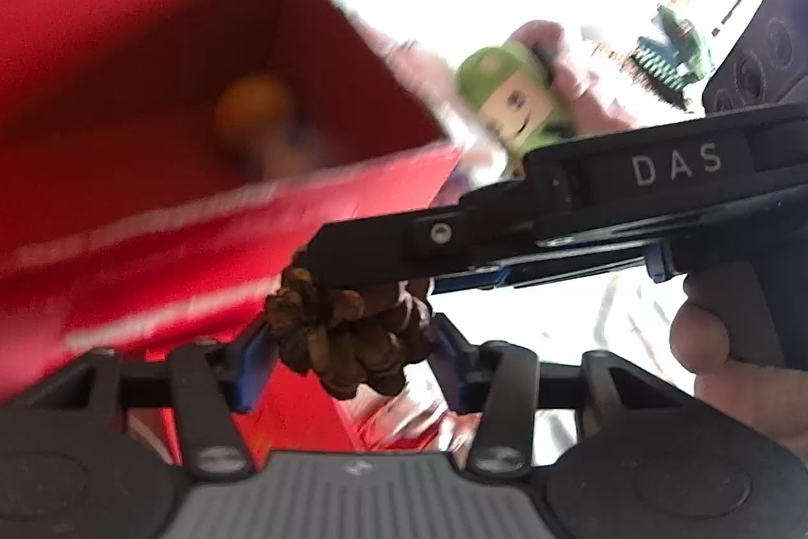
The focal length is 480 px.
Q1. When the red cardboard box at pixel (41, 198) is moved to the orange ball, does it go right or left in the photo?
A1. Right

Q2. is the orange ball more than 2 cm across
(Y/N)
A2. Y

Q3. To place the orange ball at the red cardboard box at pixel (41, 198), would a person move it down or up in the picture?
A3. Down

